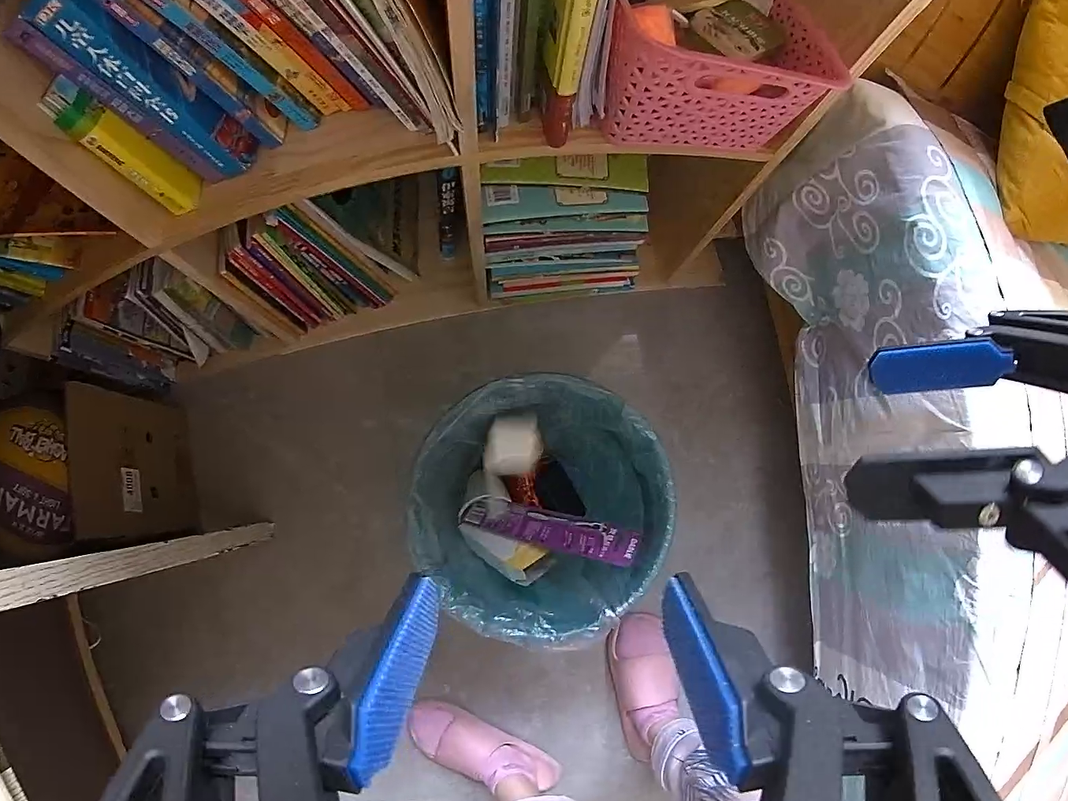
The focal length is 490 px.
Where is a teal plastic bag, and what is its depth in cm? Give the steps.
Location: (541, 618)
Edges: (524, 644), (558, 375)
Apparent size = √((558 − 524)² + (644 − 375)²) = 271 px
Actual size ≈ 24.2 cm
Depth = focal length × actual size / apparent size = 490 × 24.2 / 271 = 43.8 cm
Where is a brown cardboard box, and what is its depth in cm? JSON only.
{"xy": [134, 444], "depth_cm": 48.0}
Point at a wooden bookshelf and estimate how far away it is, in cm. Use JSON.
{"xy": [698, 191], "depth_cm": 51.7}
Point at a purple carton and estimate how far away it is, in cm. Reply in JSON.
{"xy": [558, 532], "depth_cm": 51.4}
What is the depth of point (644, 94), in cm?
26.0
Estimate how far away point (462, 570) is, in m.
0.48
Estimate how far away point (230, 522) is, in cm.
64.1
